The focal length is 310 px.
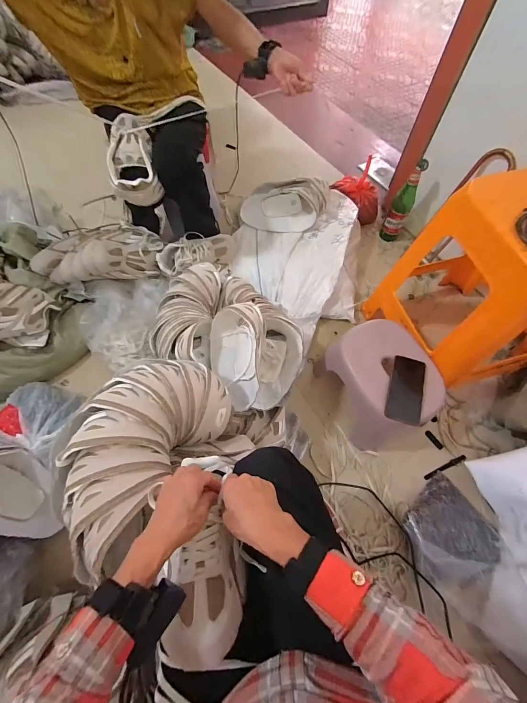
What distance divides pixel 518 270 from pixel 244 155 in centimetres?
134.7

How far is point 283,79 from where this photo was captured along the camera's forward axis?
747 millimetres

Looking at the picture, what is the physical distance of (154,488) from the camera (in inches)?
18.05

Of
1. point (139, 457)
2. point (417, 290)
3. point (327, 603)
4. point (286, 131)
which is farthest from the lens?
point (286, 131)

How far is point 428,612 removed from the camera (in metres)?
0.626

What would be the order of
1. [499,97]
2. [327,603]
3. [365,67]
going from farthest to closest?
[365,67]
[499,97]
[327,603]

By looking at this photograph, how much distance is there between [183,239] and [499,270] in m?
0.871

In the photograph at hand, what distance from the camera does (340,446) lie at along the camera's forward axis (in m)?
0.838

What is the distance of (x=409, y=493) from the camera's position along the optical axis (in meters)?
0.802

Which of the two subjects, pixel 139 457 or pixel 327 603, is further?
pixel 139 457

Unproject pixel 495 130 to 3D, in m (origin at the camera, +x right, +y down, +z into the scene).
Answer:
(0.654, -0.622, 0.861)

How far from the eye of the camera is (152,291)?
3.445 feet

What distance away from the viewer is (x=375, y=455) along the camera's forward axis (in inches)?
33.26

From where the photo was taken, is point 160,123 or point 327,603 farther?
point 160,123

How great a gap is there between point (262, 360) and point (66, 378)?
639 mm

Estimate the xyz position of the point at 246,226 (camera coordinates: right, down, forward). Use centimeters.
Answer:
(-6.2, -45.3, 111.0)

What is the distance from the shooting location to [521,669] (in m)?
0.648

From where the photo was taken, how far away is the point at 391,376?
0.742m

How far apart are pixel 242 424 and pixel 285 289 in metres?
0.483

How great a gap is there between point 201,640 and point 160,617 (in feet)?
0.183

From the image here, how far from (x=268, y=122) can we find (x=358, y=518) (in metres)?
1.587

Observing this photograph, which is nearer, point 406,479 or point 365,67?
point 406,479

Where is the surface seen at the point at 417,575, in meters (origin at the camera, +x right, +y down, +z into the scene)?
(0.337, 0.490, 0.668)
